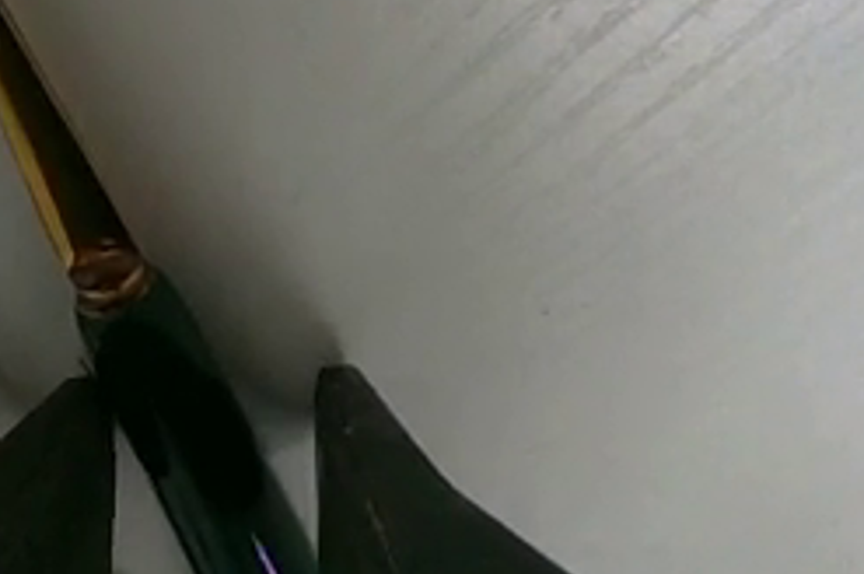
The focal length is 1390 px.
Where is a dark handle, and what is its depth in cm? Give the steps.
Position in the image: (243, 540)
Edges: (188, 555), (285, 507)
Span in pixels = √((285 - 188)² + (555 - 507)²) = 108 px
Actual span ≈ 1.2 cm
Distance from the camera = focal length · actual span / span in pixels = 1390 · 1.2 / 108 = 15.4 cm
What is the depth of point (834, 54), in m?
0.131
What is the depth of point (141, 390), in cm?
14.5
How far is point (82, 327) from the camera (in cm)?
14.3
